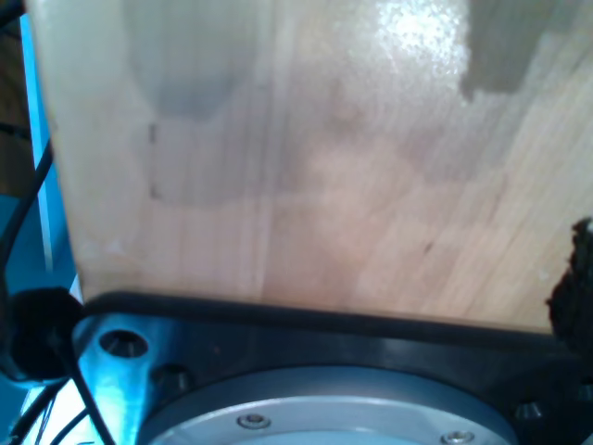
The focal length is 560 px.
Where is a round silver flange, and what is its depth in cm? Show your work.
Position in the image: (343, 405)
Edges: (169, 405), (486, 405)
Span in pixels = 486 - 169 = 317 px
Actual span ≈ 8.3 cm
Distance = focal length × actual span / span in pixels = 560 × 8.3 / 317 = 14.7 cm
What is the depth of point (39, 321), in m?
0.146
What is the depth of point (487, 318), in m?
0.140
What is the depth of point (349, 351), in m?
0.141
